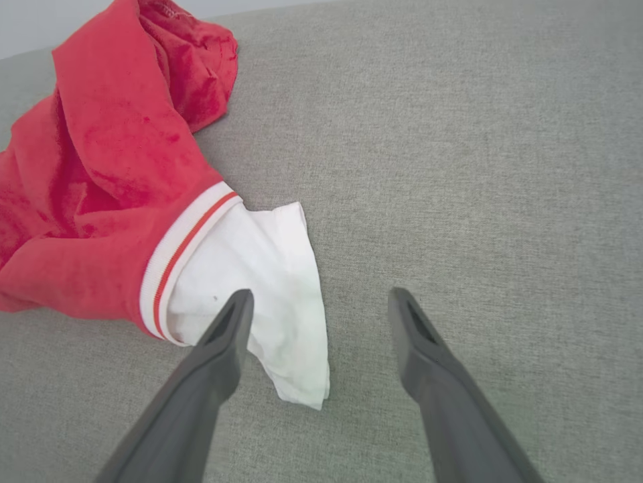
the surface at column 109, row 141 depth from viewpoint ... 21.5 cm
farther target (the surface at column 473, row 41, the surface at column 479, row 181) ... the surface at column 473, row 41
Euclidean distance the surface at column 473, row 41 to the surface at column 19, row 276 ... 36.1 cm
